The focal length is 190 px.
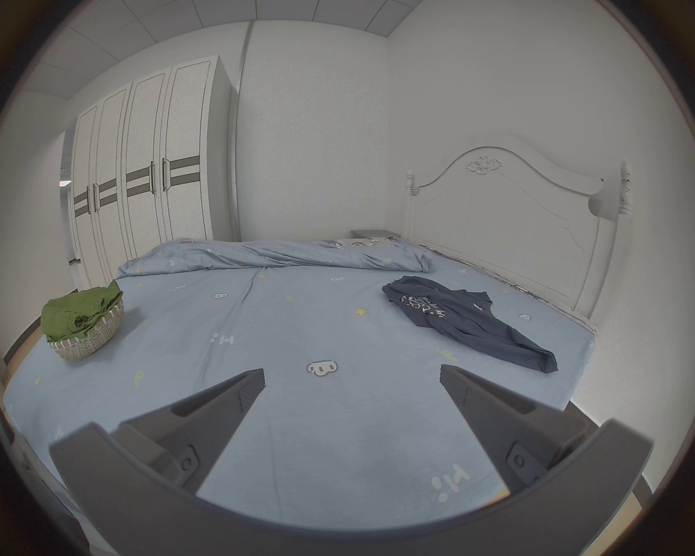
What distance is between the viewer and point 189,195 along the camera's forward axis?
1.011 m

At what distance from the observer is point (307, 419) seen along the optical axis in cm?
22.0

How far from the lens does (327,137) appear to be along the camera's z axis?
1.576m

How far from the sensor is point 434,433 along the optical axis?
19.5cm

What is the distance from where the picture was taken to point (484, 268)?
0.853 m

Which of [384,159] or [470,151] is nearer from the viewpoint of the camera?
[470,151]

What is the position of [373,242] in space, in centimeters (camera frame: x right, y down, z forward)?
(16.7, -23.7, 121.3)

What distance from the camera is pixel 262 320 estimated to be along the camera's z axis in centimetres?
43.9

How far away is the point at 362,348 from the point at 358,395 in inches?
4.31

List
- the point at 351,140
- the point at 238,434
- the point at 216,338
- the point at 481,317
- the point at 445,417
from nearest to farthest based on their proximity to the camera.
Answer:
the point at 238,434 → the point at 445,417 → the point at 216,338 → the point at 481,317 → the point at 351,140

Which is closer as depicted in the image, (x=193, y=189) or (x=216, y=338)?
(x=216, y=338)

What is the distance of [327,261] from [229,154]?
1.548 meters

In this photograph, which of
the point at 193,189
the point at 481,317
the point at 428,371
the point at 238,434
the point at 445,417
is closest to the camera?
the point at 238,434

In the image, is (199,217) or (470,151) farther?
(199,217)

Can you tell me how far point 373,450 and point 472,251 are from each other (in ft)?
3.526

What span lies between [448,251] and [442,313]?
870mm

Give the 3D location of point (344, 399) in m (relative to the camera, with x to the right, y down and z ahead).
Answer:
(-0.005, 0.181, 0.254)

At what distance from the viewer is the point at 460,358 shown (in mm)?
325

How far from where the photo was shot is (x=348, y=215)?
1920 millimetres

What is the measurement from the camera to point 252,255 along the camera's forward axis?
818 millimetres

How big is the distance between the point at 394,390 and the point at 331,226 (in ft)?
5.944

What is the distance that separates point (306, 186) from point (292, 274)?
1.332 meters

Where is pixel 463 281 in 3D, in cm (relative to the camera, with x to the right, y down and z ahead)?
(48.6, 1.1, 71.4)
